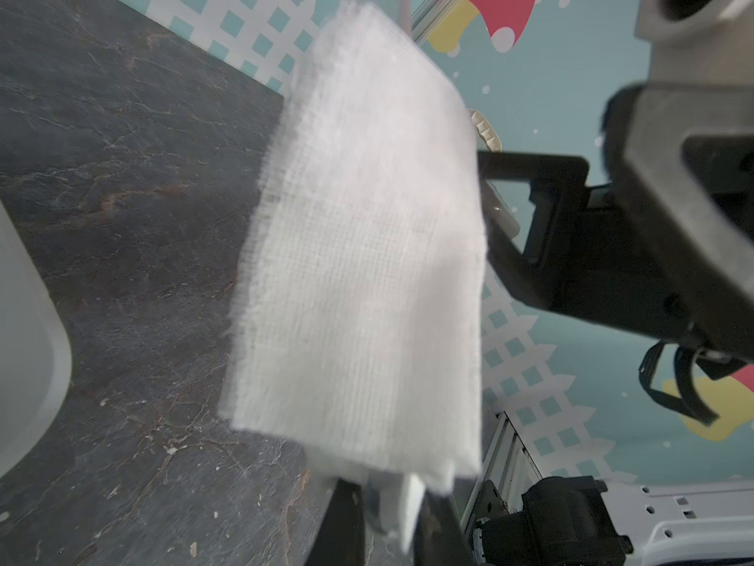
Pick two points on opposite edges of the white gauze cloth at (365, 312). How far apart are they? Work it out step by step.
Real span ≈ 10.7 cm
Opposite edges: (344, 477), (401, 31)
Span in the image = √((401 − 344)² + (477 − 31)²) = 450 px
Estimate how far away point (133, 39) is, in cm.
37.8
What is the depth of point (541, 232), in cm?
14.2
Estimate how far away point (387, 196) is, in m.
0.082
